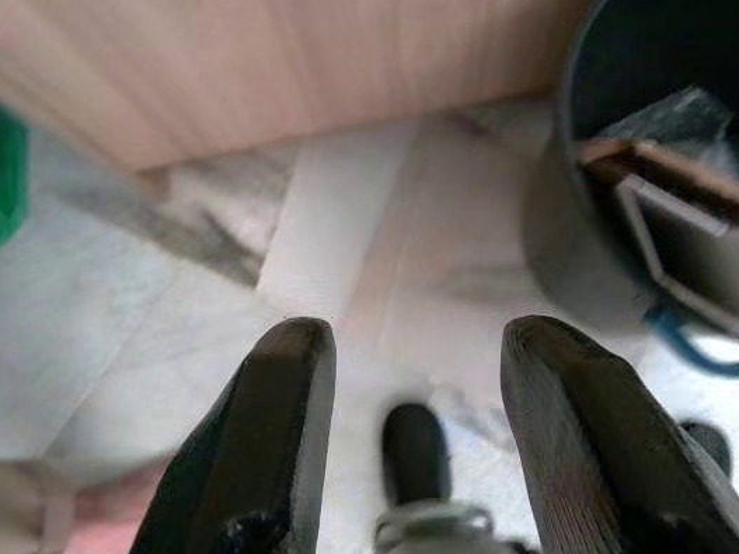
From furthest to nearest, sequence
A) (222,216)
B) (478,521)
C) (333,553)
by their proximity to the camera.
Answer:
(222,216) → (333,553) → (478,521)

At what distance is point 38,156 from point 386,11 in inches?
20.69

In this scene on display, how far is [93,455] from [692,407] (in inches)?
25.94

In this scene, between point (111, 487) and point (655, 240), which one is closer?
point (655, 240)

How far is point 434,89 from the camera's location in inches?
21.26

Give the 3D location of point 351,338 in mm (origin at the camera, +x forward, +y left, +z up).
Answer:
(639, 20, -70)

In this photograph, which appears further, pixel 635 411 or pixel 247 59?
pixel 247 59

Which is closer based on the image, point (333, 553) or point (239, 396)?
point (239, 396)

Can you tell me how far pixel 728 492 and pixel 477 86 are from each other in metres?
0.53

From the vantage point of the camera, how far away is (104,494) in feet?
2.00

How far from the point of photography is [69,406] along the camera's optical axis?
65.4 centimetres

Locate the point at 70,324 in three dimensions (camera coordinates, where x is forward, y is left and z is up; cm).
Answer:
(67.4, 35.3, -5.7)

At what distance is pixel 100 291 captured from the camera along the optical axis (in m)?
0.68

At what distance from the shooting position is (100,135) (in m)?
0.52

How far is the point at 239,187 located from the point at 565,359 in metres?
0.65

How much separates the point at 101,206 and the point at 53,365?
19.6cm

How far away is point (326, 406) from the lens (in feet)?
0.28

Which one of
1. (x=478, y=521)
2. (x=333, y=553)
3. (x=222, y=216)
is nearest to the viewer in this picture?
(x=478, y=521)

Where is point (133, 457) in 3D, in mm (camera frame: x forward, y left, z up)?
(632, 264, -203)

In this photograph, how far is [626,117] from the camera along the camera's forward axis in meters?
0.57

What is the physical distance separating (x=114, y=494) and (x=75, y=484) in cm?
5.9

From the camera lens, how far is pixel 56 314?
2.226 feet

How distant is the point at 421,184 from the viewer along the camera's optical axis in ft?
2.19
